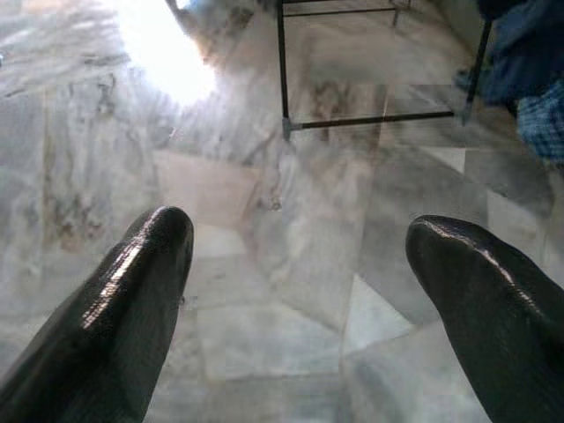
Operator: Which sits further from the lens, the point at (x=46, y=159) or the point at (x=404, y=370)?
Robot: the point at (x=46, y=159)
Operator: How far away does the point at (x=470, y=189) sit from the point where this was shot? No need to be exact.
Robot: 94 cm
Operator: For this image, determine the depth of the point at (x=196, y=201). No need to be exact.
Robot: 92 cm
